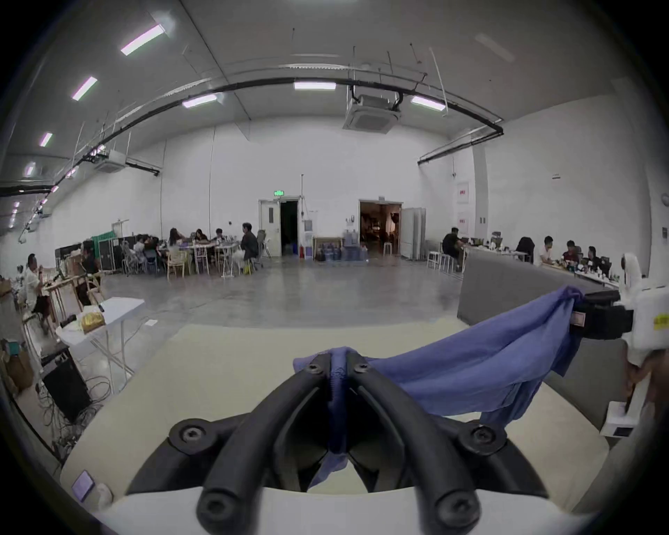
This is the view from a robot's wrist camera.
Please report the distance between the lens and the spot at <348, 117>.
3.10 metres

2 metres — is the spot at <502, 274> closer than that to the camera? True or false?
true

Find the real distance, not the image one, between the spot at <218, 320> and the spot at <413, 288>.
3.38 metres

